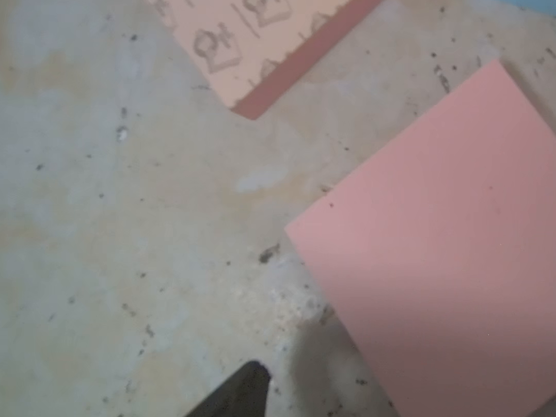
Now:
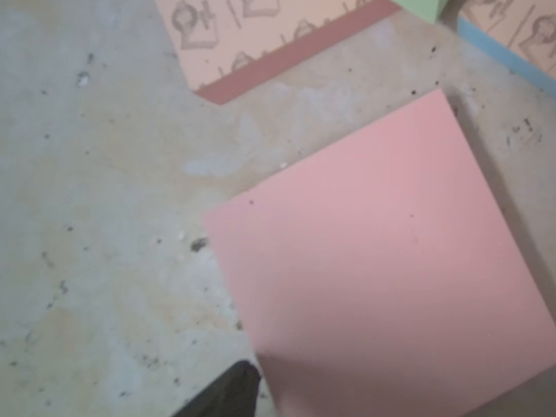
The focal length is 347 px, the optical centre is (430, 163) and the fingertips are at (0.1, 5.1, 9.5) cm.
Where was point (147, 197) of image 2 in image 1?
[207, 225]
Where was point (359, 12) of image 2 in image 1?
out of view
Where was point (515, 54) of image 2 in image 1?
out of view
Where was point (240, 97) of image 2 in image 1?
[271, 107]
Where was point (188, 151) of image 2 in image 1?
[235, 171]
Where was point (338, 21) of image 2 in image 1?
[349, 5]
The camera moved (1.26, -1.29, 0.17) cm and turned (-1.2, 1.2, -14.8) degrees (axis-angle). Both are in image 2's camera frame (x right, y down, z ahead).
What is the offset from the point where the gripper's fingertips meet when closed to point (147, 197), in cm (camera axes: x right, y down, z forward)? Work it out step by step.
Same point in image 1: (207, 225)
Lens distortion: small
Without the rotation = (207, 225) rotated by (1.2, -1.2, 14.8) degrees = (189, 158)
Parallax in x = 189 − 147 = 42 px
Pixels from centre = 189 − 430 = -241 px
Depth = (focal length × move right − pixels from centre × move ahead) / parallax = (347 × 1.26 − (-241) × 0.17) / 42 = (437.22 − (-40.97)) / 42 = 478.19 / 42 = 11.4 cm
Right of the camera = (x − centre x) × depth / focal length = (147 − 430) × 11.4 / 347 = -9.3 cm
Down from the camera = (y − centre y) × depth / focal length = (197 − 163) × 11.4 / 347 = 1.1 cm
From the fingertips = (right, down, depth) − fingertips = (-9.3, 1.1, 11.4) − (0.1, 5.1, 9.5) = (-9.4, -4.0, 1.9) cm
Between the fingers? no
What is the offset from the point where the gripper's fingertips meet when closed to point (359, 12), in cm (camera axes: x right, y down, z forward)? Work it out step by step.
Same point in image 1: out of view, so can't triangulate
Depth by eye ≈ 10.4 cm
Right of the camera ≈ -2.1 cm
Down from the camera ≈ -4.2 cm
From the fingertips = (right, down, depth) − fingertips = (-2.1, -4.2, 10.4) − (0.1, 5.1, 9.5) = (-2.2, -9.3, 0.9) cm
Between the fingers? no
